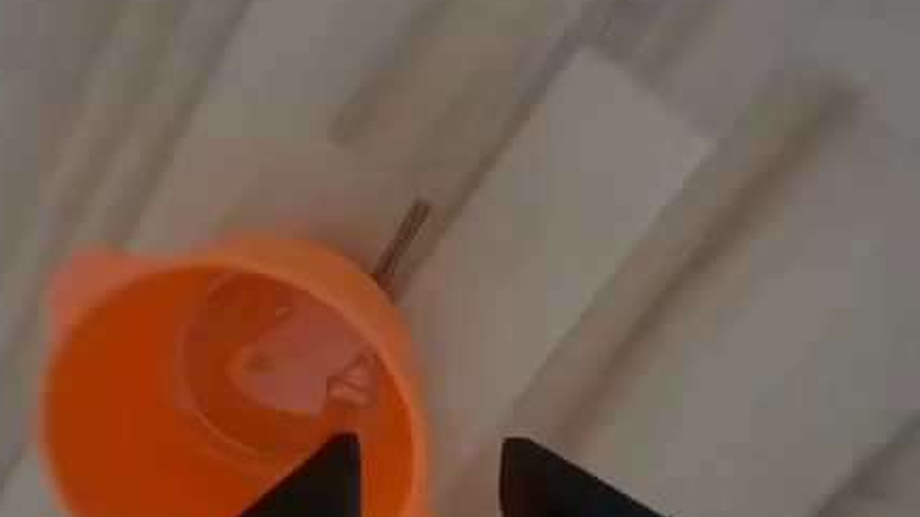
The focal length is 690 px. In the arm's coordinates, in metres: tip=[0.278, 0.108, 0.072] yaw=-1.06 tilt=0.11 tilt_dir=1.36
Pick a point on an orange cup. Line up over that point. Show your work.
Orange cup: at (230, 357)
Where the gripper would land: (444, 343)
Offset right in the image ≈ -0.059 m
Offset up in the image ≈ -0.003 m
Image right, in the arm's axes = (cos(yaw), sin(yaw)) = (cos(-1.06), sin(-1.06)) = (0.489, -0.872)
Image up, in the arm's axes = (-sin(yaw), cos(yaw)) = (0.872, 0.489)
Move = offset right × image right + offset up × image up = -0.059 × (0.489, -0.872) + (-0.003) × (0.872, 0.489) = (-0.031, 0.050) m
Goal = tip + move = (0.278, 0.108) + (-0.031, 0.050) = (0.247, 0.158) m
Length of the move = √((-0.031)² + 0.050²) = 0.059 m
Lined up before moving (within 0.02 m)? 0.059 ≥ 0.02, so no
